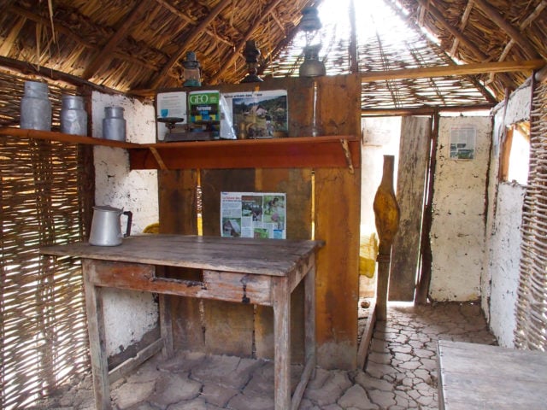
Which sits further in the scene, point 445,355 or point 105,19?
point 105,19

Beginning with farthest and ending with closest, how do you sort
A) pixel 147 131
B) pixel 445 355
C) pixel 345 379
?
pixel 147 131
pixel 345 379
pixel 445 355

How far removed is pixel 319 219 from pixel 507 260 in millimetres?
1686

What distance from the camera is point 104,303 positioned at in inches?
108

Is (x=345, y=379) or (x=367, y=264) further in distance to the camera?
(x=367, y=264)

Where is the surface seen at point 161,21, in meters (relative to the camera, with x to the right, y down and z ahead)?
(-0.80, -1.31, 2.69)

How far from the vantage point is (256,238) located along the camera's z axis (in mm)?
2723

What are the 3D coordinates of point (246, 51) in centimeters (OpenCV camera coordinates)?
(-21, -119, 290)

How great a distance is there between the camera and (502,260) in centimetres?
328

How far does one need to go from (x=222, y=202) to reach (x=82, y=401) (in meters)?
1.60

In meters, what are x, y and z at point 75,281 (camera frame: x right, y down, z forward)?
(-1.37, 0.53, 2.60)

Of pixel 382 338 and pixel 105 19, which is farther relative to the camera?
pixel 382 338

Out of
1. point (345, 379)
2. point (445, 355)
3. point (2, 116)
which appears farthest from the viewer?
point (345, 379)

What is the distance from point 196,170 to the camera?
2.95 meters

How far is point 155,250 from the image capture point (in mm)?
2227

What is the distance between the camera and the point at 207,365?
2.90 metres

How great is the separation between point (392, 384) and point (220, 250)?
5.10ft

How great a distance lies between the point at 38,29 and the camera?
6.91ft

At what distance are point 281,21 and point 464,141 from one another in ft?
7.54

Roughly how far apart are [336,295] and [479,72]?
183 centimetres

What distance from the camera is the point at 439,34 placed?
3.38 meters

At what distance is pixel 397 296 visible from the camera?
4.27m

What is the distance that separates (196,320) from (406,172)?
9.04ft
